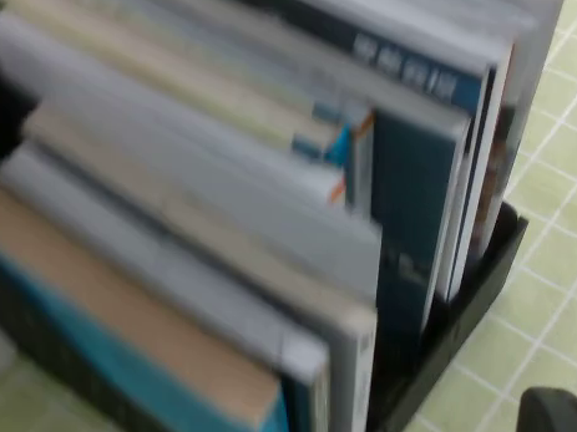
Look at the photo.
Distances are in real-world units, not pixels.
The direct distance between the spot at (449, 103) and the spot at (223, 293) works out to 119 millimetres.
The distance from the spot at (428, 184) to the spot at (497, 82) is 53 millimetres.
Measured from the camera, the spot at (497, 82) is 306 millimetres away.
